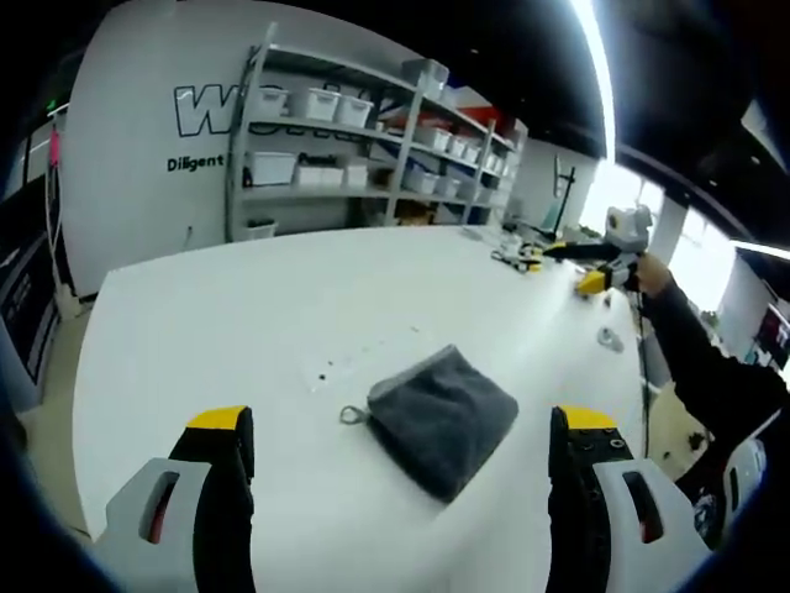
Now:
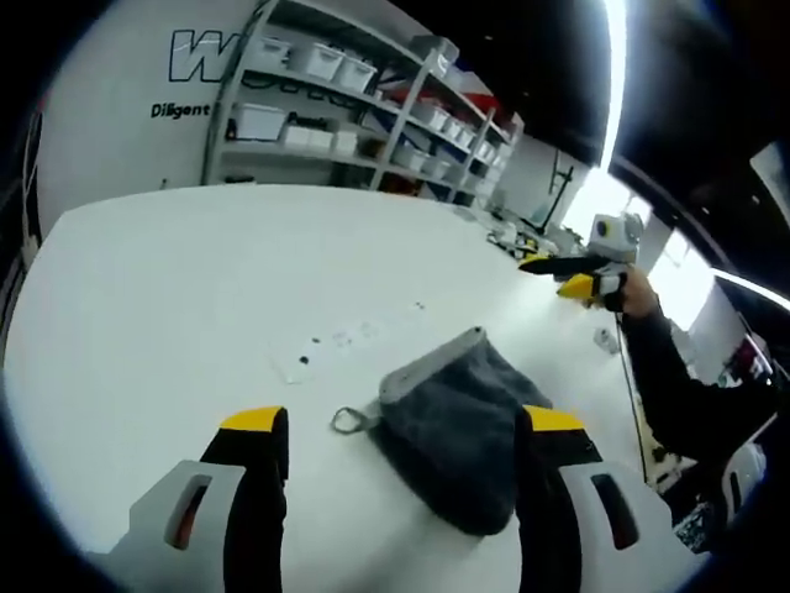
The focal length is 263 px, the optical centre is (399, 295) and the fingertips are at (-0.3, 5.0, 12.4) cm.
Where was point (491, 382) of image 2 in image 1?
[453, 385]
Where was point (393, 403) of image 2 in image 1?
[374, 403]
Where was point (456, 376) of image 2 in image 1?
[423, 382]
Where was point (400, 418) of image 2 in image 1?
[380, 409]
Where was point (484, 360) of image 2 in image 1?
[452, 369]
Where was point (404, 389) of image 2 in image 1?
[384, 392]
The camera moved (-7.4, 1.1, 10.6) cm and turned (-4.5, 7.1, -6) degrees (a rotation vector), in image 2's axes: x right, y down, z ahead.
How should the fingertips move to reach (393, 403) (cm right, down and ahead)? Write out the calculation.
Same point in image 1: (374, 403)
Lens distortion: small
Without the rotation = (374, 403) rotated by (4.5, -7.1, 6) degrees = (332, 377)
Disparity in x = 332 - 393 = -61 px
Pixels from centre = 332 - 399 = -67 px
Depth = (focal length × move right - pixels from centre × move ahead) / disparity = (263 × (-7.4) - (-67) × 10.6) / (-61) = (-1946.2 - (-710.2)) / (-61) = -1236 / (-61) = 20.3 cm
Right of the camera ≈ -0.6 cm
Down from the camera ≈ 8.9 cm
From the fingertips = (right, down, depth) - fingertips = (-0.6, 8.9, 20.3) - (-0.3, 5.0, 12.4) = (-0.3, 3.9, 7.9) cm
Would closing now pinch that exact spot? no
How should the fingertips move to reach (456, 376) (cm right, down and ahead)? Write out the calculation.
Same point in image 1: (423, 382)
Lens distortion: small
Without the rotation = (423, 382) rotated by (4.5, -7.1, 6) degrees = (382, 360)
Disparity in x = 382 - 456 = -74 px
Pixels from centre = 382 - 399 = -17 px
Depth = (focal length × move right - pixels from centre × move ahead) / disparity = (263 × (-7.4) - (-17) × 10.6) / (-74) = (-1946.2 - (-180.2)) / (-74) = -1766 / (-74) = 23.9 cm
Right of the camera ≈ 5.4 cm
Down from the camera ≈ 7.7 cm
From the fingertips = (right, down, depth) - fingertips = (5.4, 7.7, 23.9) - (-0.3, 5.0, 12.4) = (5.7, 2.7, 11.5) cm
Would closing now pinch that exact spot? no
